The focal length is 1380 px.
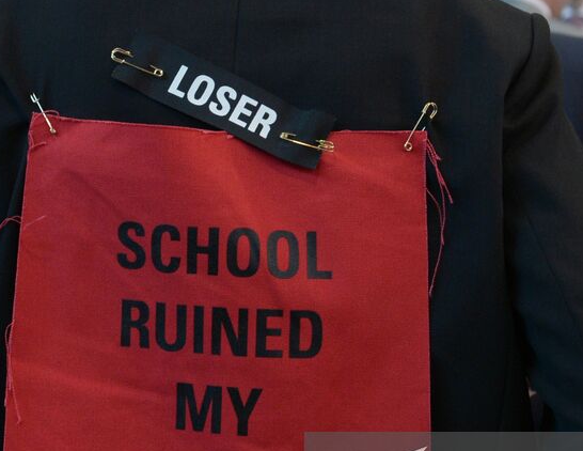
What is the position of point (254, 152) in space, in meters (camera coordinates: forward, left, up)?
(1.12, 0.03, 0.06)

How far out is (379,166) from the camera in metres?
1.12

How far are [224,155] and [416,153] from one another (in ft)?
0.51

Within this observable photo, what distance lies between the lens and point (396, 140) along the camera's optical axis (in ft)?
3.69

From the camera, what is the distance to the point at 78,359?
3.76 feet

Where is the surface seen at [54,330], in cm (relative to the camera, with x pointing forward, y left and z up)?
(115, 20, -9)

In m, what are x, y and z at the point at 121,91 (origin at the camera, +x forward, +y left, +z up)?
(1.14, 0.14, 0.11)

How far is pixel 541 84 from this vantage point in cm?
117

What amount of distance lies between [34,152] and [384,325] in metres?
0.32

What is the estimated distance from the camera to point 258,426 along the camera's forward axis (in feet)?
3.67

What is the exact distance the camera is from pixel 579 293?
3.72ft

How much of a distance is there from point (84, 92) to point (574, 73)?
1.83 meters

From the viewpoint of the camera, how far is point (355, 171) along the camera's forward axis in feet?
3.68

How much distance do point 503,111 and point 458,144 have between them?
0.05 metres

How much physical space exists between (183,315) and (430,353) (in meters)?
0.21

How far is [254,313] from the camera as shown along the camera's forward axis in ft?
3.64

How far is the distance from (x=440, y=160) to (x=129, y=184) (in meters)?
0.26

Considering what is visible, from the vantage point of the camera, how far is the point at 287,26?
1128mm
